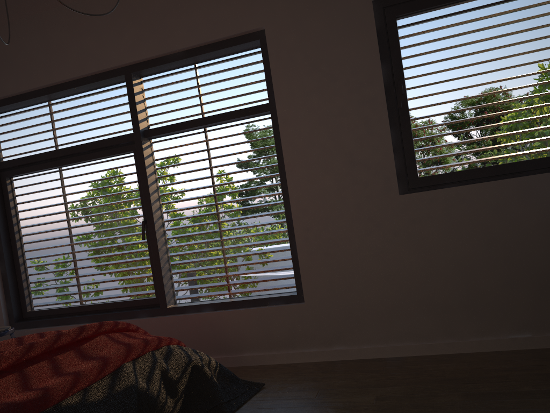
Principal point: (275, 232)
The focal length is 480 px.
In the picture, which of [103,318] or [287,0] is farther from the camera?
[103,318]

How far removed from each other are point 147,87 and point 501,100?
2.56 meters

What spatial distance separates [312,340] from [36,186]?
270cm

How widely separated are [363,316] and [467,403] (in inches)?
39.4

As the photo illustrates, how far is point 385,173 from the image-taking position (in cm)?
312

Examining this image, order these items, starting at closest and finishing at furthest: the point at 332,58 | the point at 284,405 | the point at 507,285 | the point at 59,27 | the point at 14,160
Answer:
1. the point at 284,405
2. the point at 507,285
3. the point at 332,58
4. the point at 59,27
5. the point at 14,160

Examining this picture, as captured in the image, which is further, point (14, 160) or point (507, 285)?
point (14, 160)

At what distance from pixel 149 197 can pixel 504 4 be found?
2742 mm

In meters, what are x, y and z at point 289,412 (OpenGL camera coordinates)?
(0.08, -0.95, -2.53)

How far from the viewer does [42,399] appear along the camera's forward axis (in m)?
1.77

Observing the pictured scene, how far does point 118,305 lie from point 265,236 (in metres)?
1.37

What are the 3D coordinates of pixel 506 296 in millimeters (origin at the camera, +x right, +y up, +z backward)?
(1446, -399, -2975)

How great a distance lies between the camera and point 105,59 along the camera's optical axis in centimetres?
363

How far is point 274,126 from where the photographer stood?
11.0 ft

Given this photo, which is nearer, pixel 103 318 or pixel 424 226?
pixel 424 226

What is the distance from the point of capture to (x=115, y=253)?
12.9ft

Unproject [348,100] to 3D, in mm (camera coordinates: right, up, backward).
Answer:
(490, 878, -3158)

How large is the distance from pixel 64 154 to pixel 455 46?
10.1 feet

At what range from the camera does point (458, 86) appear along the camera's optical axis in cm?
304

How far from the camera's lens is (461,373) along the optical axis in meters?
2.71

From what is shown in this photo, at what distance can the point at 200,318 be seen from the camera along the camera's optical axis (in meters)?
3.56

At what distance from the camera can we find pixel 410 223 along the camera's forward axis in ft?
10.2

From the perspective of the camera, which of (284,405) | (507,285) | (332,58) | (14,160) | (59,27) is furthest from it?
(14,160)
